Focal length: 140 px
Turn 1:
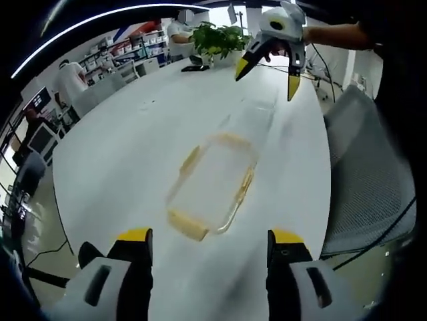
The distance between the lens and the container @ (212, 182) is 235 mm.
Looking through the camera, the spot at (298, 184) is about 215 mm away.
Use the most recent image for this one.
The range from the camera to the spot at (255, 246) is 165 mm.
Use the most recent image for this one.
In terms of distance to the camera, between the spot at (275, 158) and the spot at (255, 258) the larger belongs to the spot at (275, 158).
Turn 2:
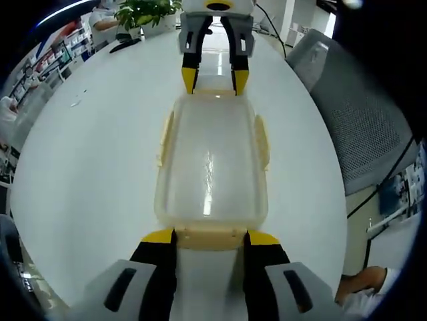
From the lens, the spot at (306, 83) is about 280 mm away.
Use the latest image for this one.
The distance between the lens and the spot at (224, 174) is 140 mm.
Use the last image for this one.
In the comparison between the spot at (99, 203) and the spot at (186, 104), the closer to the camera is the spot at (99, 203).
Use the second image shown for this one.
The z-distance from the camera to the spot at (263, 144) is 154 mm.
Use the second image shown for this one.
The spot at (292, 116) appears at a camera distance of 193 mm.
